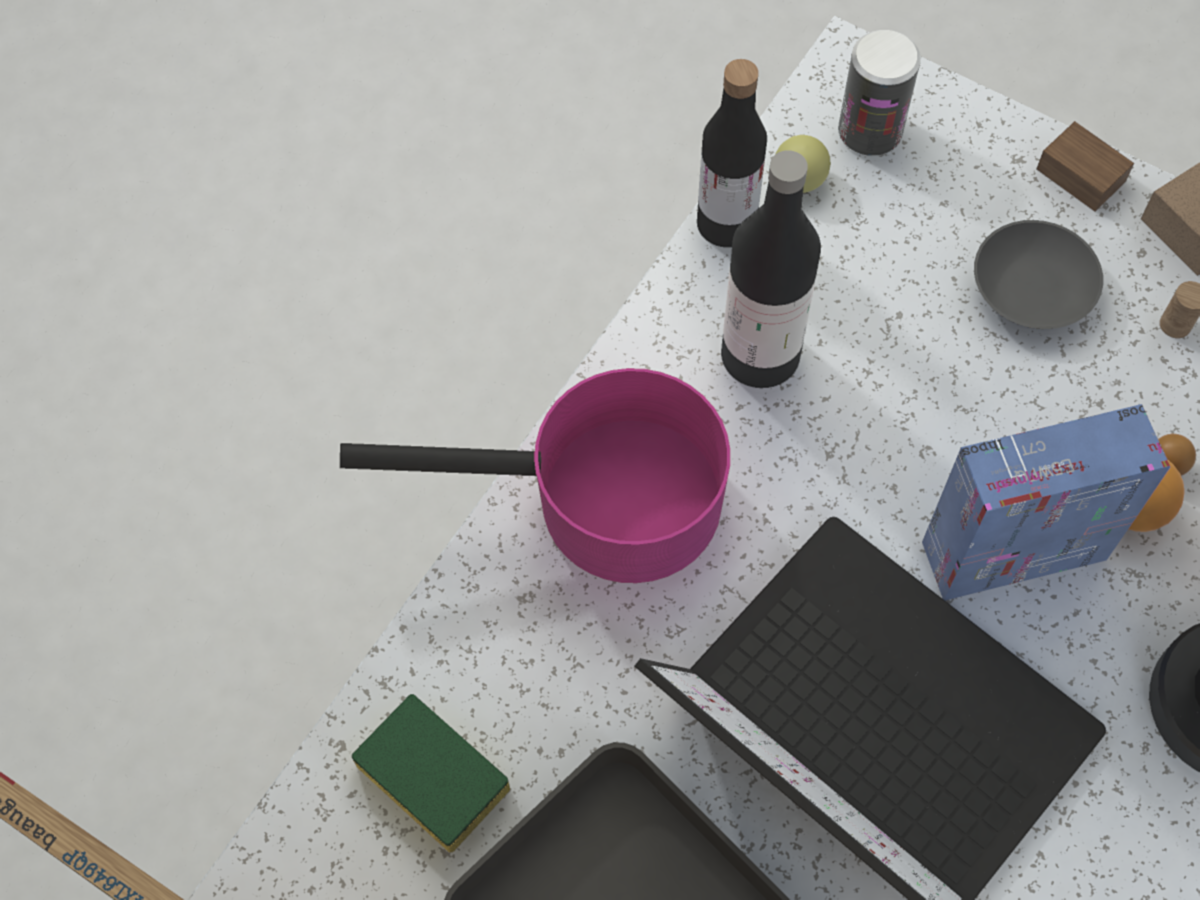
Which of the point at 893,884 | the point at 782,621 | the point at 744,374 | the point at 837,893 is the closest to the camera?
the point at 893,884

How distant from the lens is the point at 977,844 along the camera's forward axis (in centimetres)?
136.4

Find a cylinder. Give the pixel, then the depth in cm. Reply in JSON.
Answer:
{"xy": [1182, 310], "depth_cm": 154.6}

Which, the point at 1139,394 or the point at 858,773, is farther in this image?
the point at 1139,394

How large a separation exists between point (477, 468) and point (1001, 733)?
0.499 metres

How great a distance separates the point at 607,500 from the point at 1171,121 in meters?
1.741

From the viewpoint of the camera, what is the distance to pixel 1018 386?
156.5cm

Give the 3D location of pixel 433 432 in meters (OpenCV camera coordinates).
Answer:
(-0.259, -0.027, 2.584)

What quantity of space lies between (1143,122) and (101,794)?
78.63 inches

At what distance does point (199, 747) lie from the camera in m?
2.365

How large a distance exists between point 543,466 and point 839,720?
0.342 metres

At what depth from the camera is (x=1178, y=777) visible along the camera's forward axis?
1.398m

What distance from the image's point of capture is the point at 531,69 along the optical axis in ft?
9.499

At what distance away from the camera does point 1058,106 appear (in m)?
2.845

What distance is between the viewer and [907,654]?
1437 mm

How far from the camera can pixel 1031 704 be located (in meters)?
1.416

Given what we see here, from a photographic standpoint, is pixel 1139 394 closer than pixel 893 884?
No

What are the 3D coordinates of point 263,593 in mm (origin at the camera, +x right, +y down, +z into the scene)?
(-501, 214, 2468)

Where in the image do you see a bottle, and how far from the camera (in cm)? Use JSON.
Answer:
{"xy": [731, 157], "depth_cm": 151.0}
